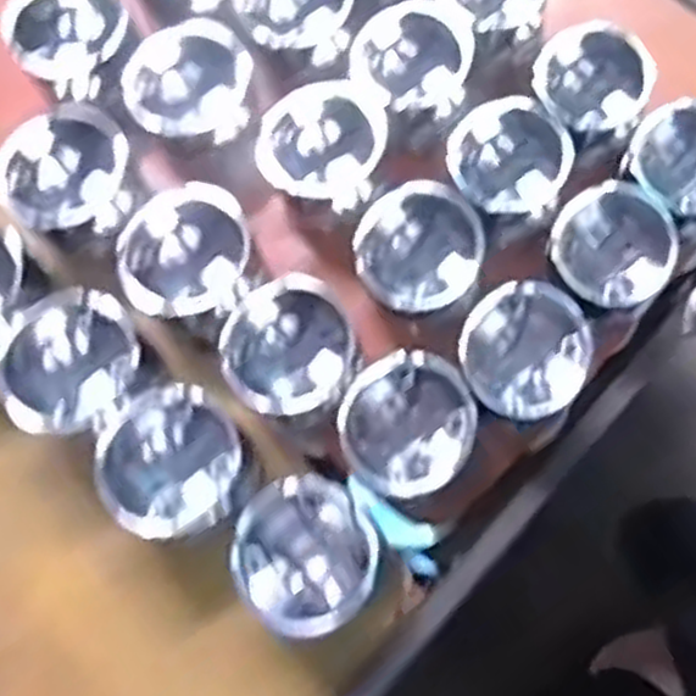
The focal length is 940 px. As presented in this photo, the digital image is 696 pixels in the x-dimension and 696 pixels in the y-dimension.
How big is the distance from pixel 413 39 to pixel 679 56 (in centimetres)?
26.2

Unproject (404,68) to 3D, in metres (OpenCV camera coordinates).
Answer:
(0.047, -0.232, 0.758)

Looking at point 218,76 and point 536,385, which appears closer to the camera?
point 536,385

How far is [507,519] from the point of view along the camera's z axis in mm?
735

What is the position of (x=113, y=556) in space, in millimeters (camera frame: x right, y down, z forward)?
(-171, 153, 773)

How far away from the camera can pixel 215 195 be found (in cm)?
71.9

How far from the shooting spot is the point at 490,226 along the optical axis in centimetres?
70.7

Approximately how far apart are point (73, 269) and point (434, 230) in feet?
0.955

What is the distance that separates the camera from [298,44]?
764mm

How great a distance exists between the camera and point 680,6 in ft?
2.631

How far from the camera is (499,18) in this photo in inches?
29.19

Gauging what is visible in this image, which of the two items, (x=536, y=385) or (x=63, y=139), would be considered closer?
(x=536, y=385)

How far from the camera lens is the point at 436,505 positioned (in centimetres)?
73.2

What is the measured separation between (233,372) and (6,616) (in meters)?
0.248

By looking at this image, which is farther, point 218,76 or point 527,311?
point 218,76

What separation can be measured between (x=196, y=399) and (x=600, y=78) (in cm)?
41.7

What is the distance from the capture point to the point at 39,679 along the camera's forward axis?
73.5 centimetres

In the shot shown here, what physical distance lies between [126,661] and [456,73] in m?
0.507

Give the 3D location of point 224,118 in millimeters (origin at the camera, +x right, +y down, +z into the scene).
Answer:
(-96, -184, 756)

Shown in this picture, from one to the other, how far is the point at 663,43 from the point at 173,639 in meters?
0.657

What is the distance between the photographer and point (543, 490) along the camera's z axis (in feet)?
2.439
